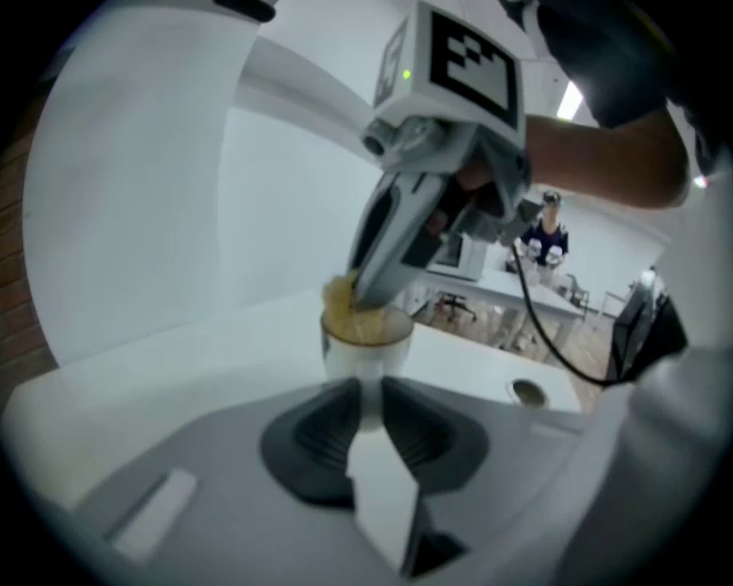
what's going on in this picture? a fisheye view of an indoor workspace where a hand-held gripper with a black and white marker reaches into a white cup, with someone standing in the background.
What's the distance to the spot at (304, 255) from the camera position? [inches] 25.3 inches.
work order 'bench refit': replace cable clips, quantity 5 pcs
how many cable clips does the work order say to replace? the work order says to replace 5 pcs.
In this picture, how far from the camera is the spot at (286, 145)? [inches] 17.6 inches.
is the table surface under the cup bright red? no, it's white and grey
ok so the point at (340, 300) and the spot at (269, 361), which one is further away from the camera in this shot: The spot at (269, 361).
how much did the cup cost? can't tell from the photo
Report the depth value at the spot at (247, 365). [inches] 7.6 inches.
